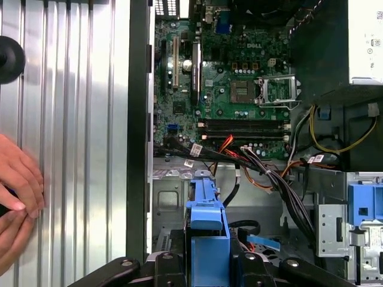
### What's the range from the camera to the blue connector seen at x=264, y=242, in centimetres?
22.6 centimetres

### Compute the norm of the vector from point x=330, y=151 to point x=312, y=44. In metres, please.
0.170 metres

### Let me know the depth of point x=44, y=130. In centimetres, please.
42.0 centimetres

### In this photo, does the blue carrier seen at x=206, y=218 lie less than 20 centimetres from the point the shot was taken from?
yep

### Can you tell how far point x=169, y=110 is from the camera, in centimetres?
41.2 centimetres

